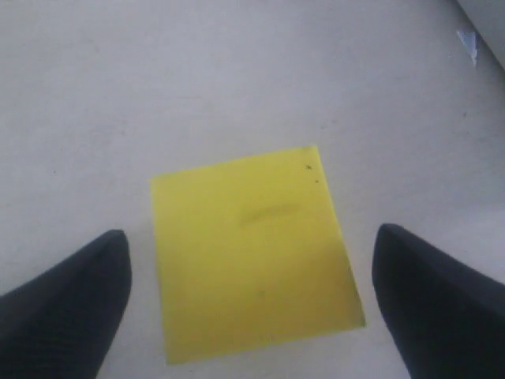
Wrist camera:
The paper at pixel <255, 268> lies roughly 4 mm from the fingertips.
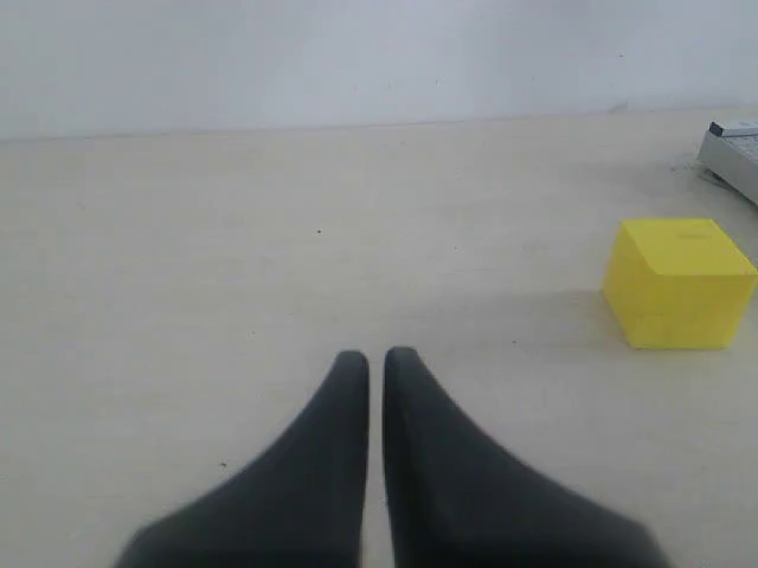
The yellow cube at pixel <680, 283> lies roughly 286 mm from the fingertips.
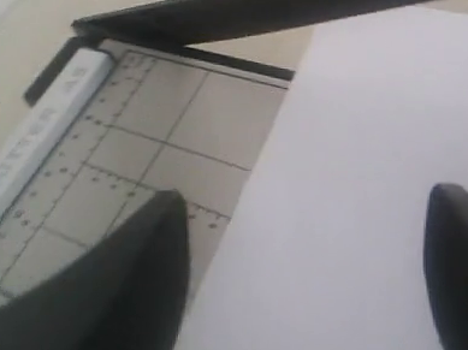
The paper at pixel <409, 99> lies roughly 125 mm from the fingertips.
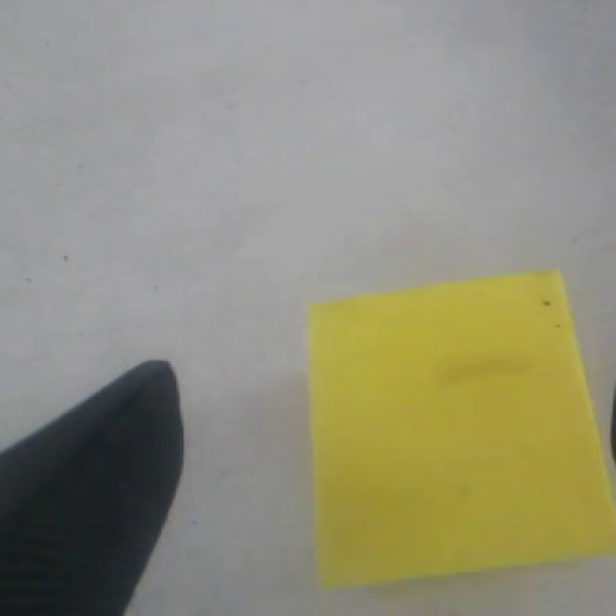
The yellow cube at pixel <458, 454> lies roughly 31 mm from the fingertips.
